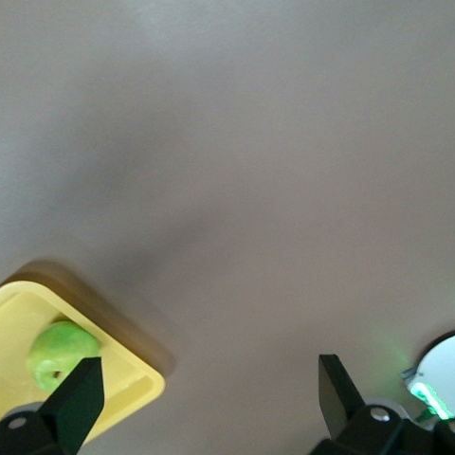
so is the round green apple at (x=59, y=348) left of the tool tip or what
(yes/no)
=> yes
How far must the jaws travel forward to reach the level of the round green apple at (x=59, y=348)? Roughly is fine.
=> Looks like 25 cm.
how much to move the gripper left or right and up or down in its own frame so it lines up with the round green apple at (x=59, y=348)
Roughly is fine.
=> It's 19 cm left and 11 cm down.
